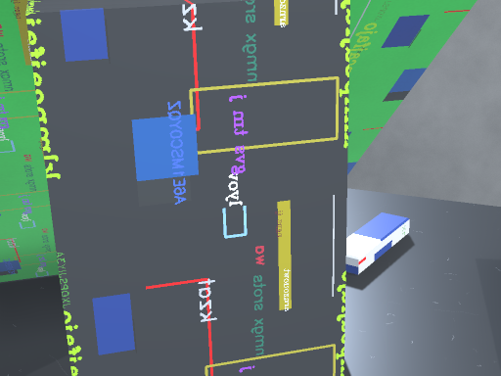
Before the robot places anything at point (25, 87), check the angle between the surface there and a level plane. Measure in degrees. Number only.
41
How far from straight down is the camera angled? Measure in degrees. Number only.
70
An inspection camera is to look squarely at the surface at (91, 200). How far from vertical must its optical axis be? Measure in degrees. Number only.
90
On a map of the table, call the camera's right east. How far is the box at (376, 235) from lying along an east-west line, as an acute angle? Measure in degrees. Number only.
55
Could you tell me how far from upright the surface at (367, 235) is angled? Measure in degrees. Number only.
90
